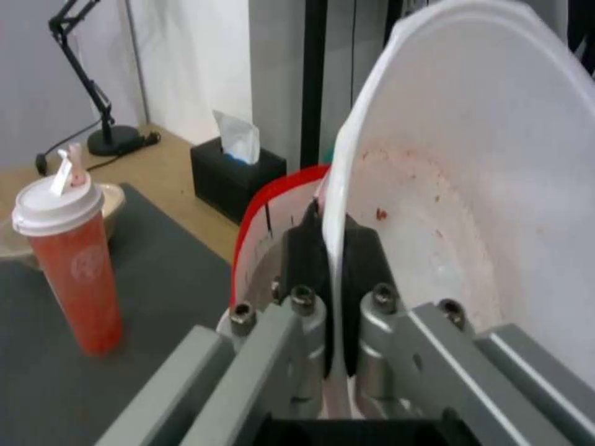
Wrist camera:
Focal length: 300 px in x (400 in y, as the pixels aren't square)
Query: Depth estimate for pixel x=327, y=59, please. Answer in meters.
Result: 0.923 meters
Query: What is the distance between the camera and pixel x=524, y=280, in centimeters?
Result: 20.0 centimeters
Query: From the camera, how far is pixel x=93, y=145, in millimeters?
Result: 889 millimeters
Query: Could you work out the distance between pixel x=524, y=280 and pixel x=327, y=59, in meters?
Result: 0.831 meters
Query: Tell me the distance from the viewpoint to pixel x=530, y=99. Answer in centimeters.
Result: 16.8 centimeters
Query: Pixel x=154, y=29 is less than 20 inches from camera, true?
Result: no
